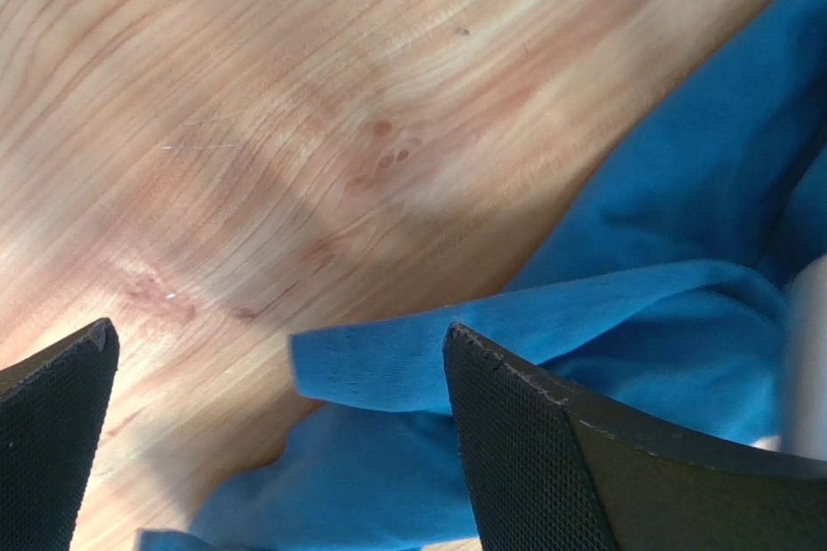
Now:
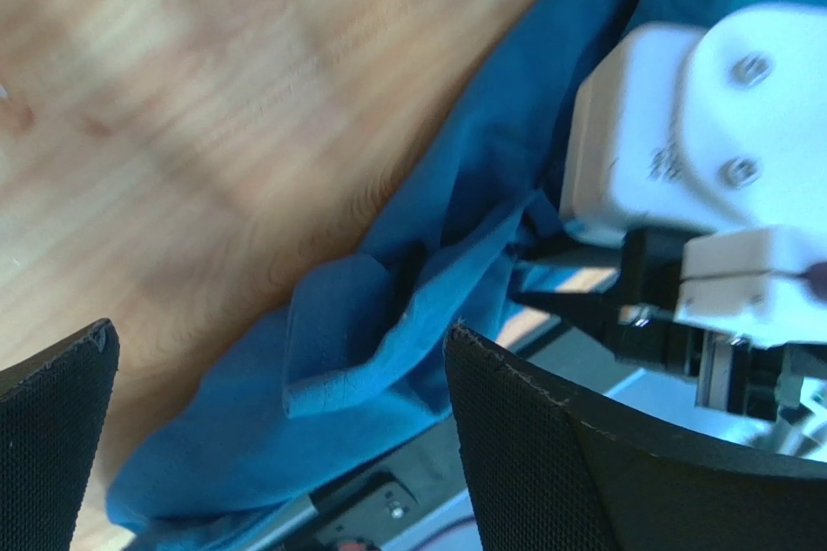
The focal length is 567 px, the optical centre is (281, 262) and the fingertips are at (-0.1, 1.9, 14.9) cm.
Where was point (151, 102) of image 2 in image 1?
[290, 291]
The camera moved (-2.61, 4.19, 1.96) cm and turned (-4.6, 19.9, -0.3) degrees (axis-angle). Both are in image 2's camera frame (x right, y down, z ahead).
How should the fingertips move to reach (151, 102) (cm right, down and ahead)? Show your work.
Match in image 1: (290, 291)
Lens distortion: small
With the camera's turn undone = (290, 291) rotated by (4.6, -19.9, 0.3) degrees = (86, 245)
Disparity in y = 245 - 102 = 143 px
Pixels from centre = 245 - 262 = -17 px
Depth = (focal length * move down - pixels from centre * move ahead) / disparity = (567 * 4.19 - (-17) * 1.96) / 143 = (2375.73 - (-33.32)) / 143 = 2409.05 / 143 = 16.8 cm
Right of the camera = (x - centre x) * depth / focal length = (151 - 281) * 16.8 / 567 = -3.9 cm
Down from the camera = (y - centre y) * depth / focal length = (102 - 262) * 16.8 / 567 = -4.7 cm
From the fingertips = (right, down, depth) - fingertips = (-3.9, -4.7, 16.8) - (-0.1, 1.9, 14.9) = (-3.8, -6.6, 1.9) cm
Would closing now pinch that exact spot? no
